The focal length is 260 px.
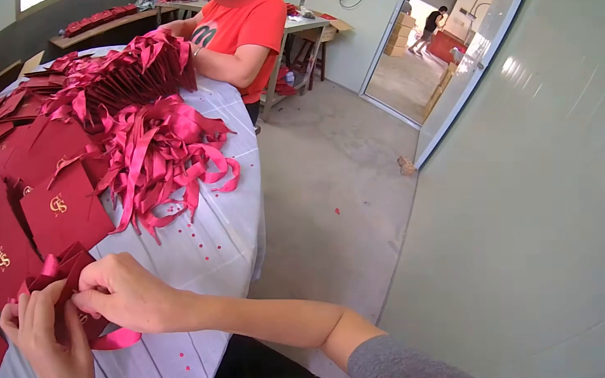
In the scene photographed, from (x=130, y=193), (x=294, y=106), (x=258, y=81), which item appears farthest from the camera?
(x=294, y=106)

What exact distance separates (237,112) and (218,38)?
1.106 feet

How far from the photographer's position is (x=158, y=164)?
0.356m

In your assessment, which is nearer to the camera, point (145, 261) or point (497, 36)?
point (145, 261)

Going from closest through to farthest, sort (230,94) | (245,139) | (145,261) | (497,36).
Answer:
1. (145,261)
2. (245,139)
3. (230,94)
4. (497,36)

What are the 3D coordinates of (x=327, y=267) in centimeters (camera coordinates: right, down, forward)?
(12.7, 40.1, 124.8)

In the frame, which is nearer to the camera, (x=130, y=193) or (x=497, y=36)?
(x=130, y=193)

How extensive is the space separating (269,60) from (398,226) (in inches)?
51.11

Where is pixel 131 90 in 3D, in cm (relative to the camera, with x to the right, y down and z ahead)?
(-38.6, -22.0, 44.6)

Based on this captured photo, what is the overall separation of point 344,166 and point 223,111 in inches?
55.01

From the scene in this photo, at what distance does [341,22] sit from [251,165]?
2.213m

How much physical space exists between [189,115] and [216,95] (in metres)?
0.196

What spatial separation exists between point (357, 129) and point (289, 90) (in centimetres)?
72.1

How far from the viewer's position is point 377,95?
289.6 centimetres

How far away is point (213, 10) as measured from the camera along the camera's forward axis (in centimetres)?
70.8

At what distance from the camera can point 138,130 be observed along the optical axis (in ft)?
1.154

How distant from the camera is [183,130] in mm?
407

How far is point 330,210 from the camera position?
1532 millimetres

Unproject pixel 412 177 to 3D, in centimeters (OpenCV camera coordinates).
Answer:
(89.5, -9.0, 195.1)

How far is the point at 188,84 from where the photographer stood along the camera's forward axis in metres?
0.554

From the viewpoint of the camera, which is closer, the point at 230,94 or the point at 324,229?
the point at 230,94

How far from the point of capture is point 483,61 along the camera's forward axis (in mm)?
1256

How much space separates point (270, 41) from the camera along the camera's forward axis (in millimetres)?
633
